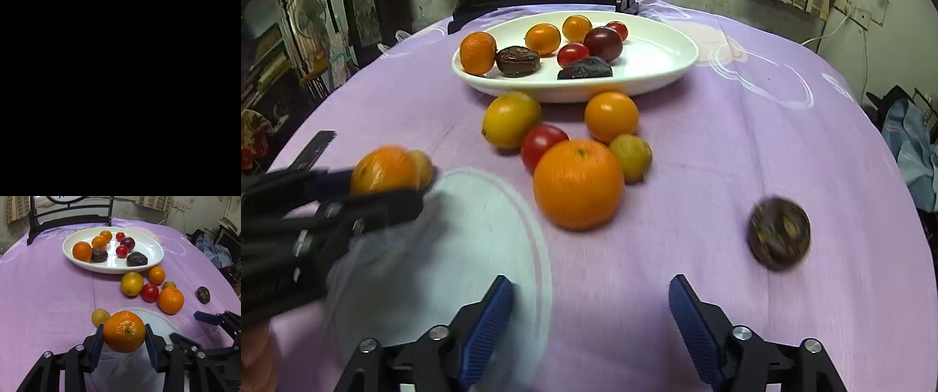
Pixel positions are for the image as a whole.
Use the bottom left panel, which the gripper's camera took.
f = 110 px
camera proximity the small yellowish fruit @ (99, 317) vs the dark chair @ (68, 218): The small yellowish fruit
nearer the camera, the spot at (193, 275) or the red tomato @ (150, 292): The red tomato @ (150, 292)
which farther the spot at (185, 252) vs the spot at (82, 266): The spot at (185, 252)
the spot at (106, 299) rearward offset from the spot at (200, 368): 0.133 m
